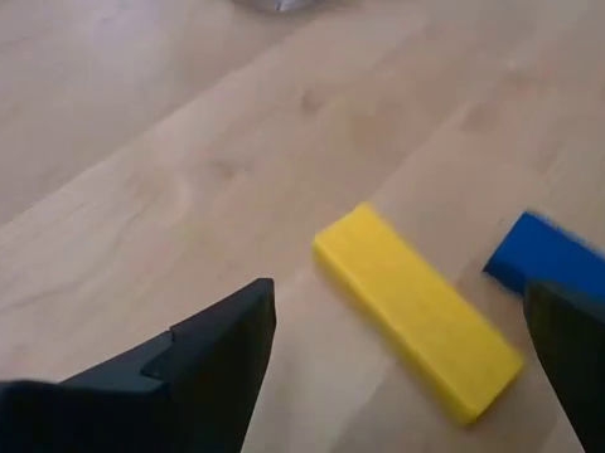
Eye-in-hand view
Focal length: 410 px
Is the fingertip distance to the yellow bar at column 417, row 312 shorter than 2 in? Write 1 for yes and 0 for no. 1
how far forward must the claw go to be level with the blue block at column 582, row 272 0.023 m
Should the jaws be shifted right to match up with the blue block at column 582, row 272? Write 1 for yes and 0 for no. 1
